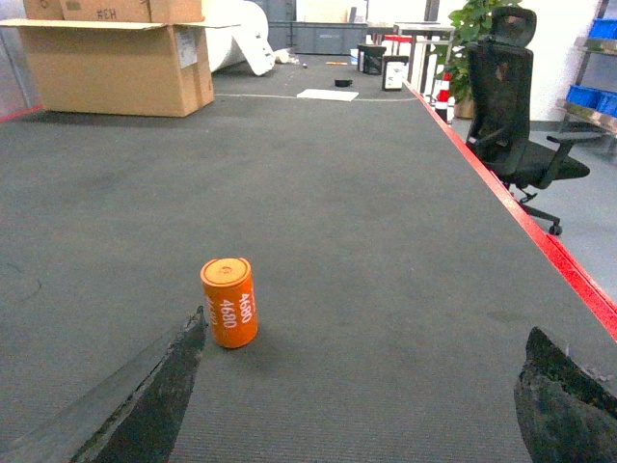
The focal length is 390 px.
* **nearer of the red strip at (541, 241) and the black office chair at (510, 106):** red strip
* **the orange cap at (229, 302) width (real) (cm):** 4.2
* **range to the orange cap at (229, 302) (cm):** 34.9
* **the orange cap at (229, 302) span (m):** 0.090
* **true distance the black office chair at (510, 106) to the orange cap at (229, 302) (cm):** 187.8
